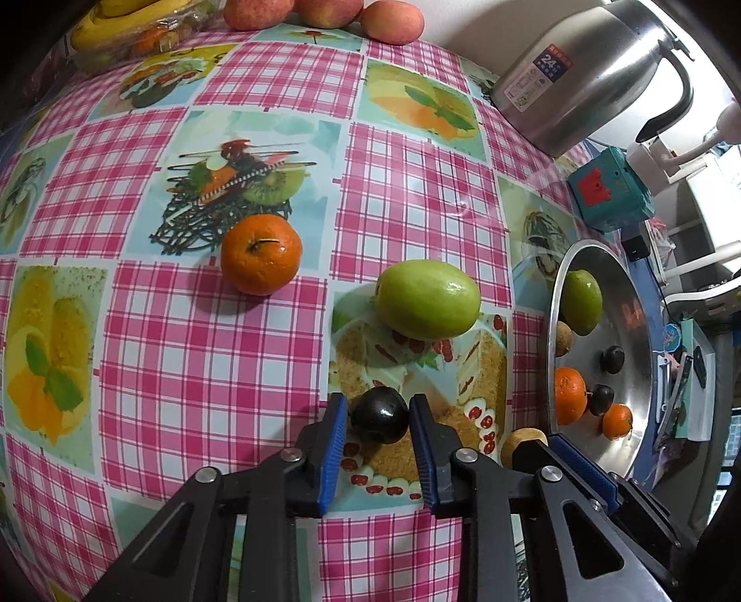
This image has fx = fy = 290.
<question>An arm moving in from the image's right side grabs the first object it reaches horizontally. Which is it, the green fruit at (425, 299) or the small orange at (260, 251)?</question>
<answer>the green fruit</answer>
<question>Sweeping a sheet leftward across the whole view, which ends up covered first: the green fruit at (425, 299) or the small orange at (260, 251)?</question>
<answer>the green fruit</answer>
